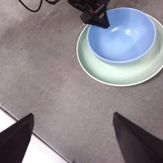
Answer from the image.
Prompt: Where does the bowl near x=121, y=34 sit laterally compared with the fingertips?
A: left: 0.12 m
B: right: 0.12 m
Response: B

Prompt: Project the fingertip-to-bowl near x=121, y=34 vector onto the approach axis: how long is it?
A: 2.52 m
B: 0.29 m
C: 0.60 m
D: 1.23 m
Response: B

